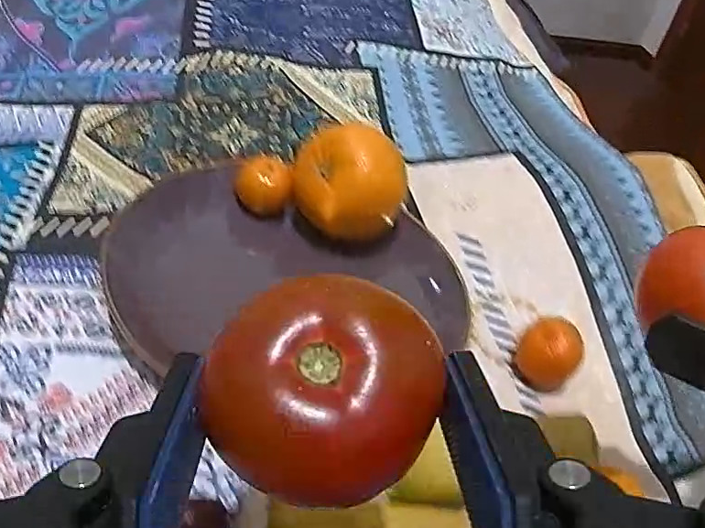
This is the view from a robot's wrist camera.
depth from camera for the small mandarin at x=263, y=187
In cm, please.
32.7

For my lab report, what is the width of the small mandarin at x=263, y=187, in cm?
3.6

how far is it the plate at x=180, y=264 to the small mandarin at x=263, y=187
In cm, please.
7.0

